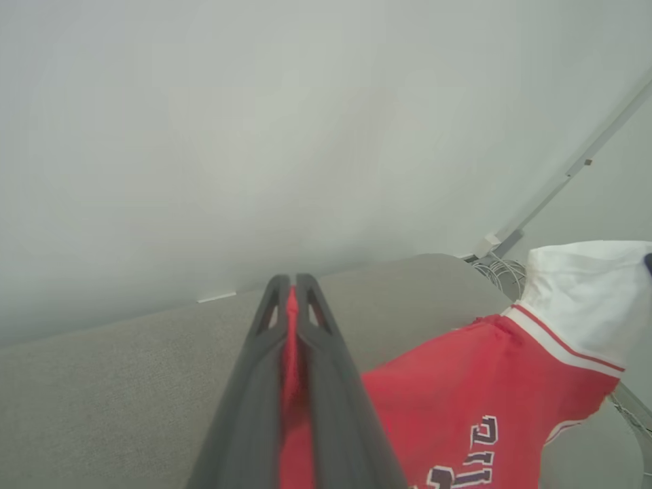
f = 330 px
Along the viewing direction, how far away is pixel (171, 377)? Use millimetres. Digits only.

325

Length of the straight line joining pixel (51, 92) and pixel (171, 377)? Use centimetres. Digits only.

29.7

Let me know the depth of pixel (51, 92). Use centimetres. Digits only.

28.7

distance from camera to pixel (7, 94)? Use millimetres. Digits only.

265

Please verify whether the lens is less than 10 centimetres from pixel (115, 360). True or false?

false

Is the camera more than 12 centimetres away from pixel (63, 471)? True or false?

true

